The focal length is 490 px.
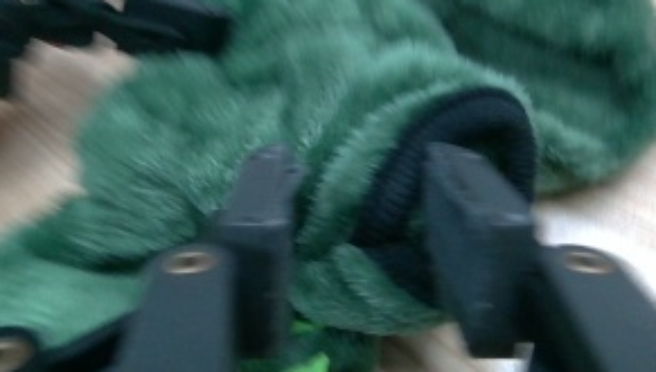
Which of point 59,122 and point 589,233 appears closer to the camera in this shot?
point 589,233

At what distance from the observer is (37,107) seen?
0.22 m

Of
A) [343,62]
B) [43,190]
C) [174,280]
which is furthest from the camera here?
[43,190]

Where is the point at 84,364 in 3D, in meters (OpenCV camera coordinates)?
(-0.031, 0.023, 0.063)

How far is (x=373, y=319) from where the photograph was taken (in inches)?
3.70

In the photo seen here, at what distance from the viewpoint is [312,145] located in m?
0.10

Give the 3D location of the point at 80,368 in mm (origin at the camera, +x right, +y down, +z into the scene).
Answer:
(-32, 23, 63)

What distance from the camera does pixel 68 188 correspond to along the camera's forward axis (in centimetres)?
18.7

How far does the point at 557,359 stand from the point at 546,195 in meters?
0.07

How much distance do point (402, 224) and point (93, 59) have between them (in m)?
0.19

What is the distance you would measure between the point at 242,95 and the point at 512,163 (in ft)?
0.27

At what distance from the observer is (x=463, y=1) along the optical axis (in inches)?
5.47

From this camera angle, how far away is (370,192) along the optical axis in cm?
9.7

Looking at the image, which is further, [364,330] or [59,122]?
[59,122]

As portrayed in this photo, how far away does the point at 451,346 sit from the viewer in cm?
12.4

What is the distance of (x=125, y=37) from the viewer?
0.15 metres

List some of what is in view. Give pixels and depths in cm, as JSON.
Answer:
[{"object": "garment", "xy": [474, 32], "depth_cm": 14.2}]

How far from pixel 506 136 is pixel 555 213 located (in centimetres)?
4.3
